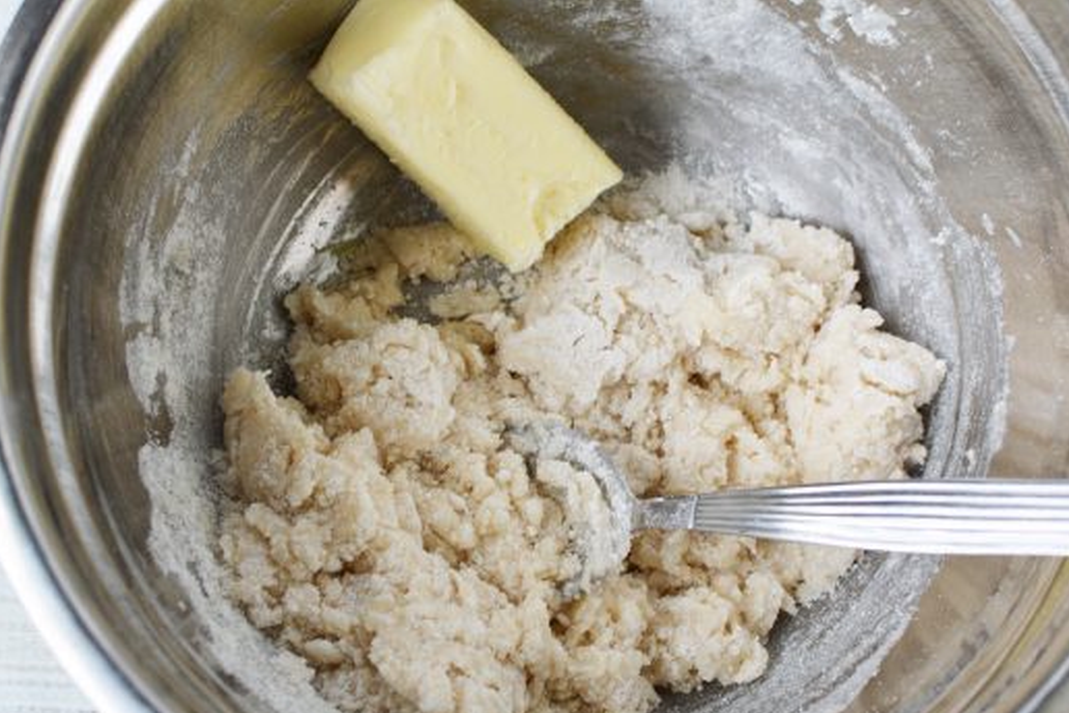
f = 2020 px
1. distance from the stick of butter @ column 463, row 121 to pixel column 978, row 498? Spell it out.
Seventeen centimetres
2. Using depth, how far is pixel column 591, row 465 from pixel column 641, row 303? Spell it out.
Five centimetres
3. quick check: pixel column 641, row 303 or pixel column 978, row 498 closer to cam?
Pixel column 978, row 498
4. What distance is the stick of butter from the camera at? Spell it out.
Fifty-five centimetres
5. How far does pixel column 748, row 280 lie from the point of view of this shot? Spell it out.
Fifty-six centimetres
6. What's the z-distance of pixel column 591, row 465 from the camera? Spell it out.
Fifty-five centimetres
